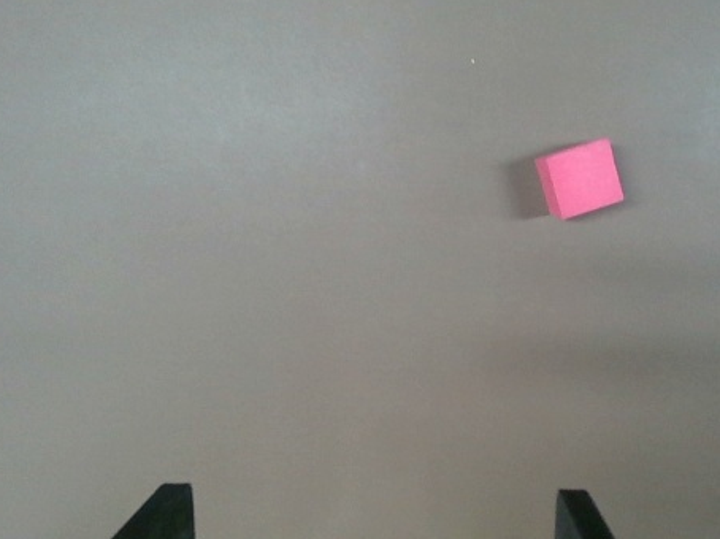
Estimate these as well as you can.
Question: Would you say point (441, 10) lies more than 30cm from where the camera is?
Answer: Yes

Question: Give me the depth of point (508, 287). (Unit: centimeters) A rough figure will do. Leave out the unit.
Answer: 64

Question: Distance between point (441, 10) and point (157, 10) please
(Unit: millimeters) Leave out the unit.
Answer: 281

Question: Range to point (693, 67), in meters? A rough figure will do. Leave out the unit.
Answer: 0.58

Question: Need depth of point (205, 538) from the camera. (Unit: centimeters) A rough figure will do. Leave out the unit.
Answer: 73

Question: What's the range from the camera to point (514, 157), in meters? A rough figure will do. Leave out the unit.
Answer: 0.61

